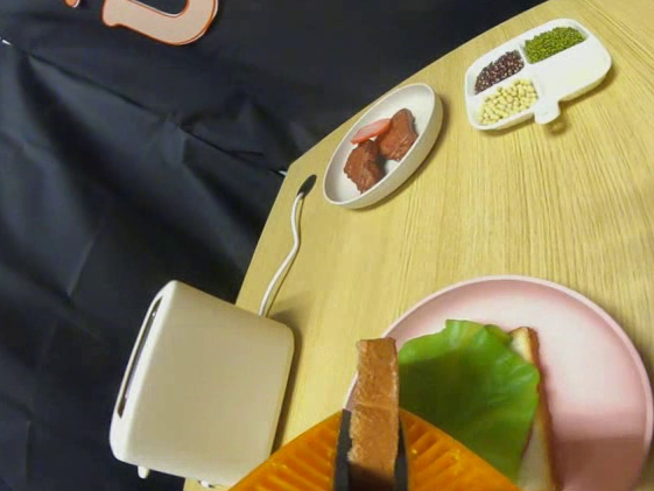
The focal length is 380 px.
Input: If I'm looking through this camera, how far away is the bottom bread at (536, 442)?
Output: The depth is 14 cm.
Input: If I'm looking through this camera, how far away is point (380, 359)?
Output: The depth is 14 cm.
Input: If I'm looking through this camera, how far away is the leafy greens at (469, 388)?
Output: The depth is 18 cm.
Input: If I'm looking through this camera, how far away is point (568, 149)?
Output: The depth is 24 cm.
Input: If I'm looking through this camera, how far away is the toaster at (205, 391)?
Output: The depth is 32 cm.
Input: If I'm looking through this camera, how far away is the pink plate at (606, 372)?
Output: The depth is 13 cm.
